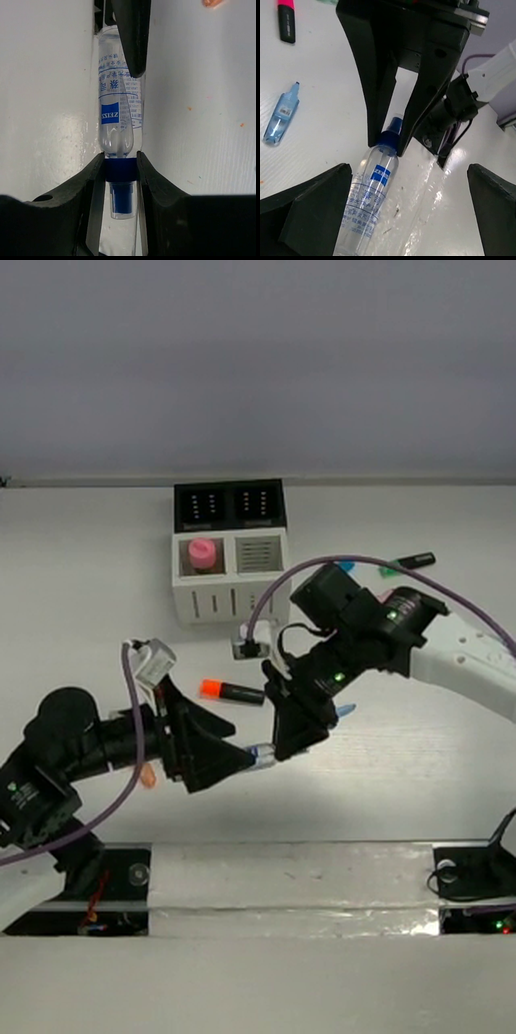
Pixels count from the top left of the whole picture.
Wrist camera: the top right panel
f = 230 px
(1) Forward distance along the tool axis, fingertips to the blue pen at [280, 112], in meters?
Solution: 0.159 meters.
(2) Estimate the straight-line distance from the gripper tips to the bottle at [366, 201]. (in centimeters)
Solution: 4.4 centimeters.
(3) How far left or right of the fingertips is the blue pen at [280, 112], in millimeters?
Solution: 192 millimeters left.
